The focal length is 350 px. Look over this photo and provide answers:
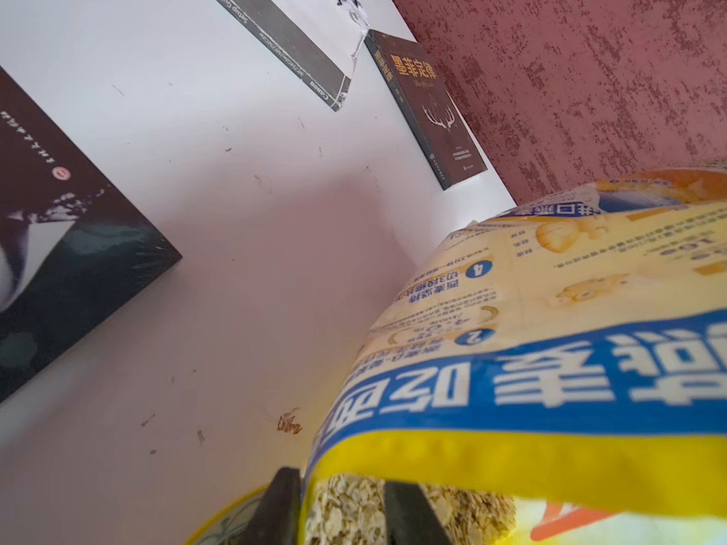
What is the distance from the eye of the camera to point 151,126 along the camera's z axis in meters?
0.203

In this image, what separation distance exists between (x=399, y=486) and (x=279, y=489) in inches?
1.12

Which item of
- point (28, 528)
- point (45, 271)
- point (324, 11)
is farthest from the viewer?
point (324, 11)

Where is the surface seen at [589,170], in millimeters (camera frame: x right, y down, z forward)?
(383, -162, 626)

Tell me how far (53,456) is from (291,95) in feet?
0.935

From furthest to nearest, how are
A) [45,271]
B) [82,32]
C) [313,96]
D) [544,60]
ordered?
[544,60] → [313,96] → [82,32] → [45,271]

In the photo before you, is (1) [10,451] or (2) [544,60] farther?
(2) [544,60]

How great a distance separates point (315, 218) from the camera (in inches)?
10.69

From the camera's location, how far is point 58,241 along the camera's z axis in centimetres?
13.9

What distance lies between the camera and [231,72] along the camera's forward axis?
267mm

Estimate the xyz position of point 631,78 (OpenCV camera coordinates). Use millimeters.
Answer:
(396, -270, 553)

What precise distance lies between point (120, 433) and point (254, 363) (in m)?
0.068

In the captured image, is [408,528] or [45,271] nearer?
[408,528]

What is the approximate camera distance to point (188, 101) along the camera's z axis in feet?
0.749

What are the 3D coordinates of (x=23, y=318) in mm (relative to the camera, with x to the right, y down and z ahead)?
(-128, 16, 123)

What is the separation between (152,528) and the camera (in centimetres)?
13.6

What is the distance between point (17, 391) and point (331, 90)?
1.029ft

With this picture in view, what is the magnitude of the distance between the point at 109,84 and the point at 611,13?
65.2 centimetres

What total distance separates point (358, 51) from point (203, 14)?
8.08 inches

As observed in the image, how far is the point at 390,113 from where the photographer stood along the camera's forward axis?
42.9cm

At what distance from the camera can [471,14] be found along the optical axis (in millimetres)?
605

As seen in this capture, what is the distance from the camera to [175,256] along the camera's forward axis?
0.565 ft

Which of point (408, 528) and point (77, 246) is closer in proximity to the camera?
point (408, 528)
